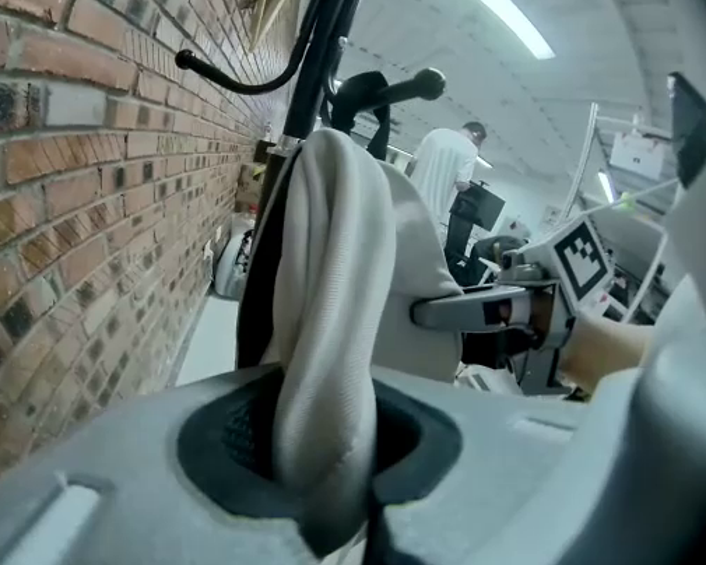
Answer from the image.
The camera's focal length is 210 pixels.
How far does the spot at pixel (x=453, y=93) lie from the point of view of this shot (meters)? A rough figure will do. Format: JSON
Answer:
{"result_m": 2.62}
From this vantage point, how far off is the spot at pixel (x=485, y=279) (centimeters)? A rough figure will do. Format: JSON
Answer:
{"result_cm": 171}
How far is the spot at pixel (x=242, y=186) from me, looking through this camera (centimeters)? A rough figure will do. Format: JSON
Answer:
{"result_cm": 138}
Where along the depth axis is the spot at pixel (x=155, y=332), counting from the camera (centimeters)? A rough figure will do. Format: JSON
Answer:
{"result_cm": 51}
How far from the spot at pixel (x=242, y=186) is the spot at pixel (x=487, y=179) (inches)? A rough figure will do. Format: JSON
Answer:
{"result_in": 201}
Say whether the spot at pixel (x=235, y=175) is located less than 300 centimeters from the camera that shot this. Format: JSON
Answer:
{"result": true}
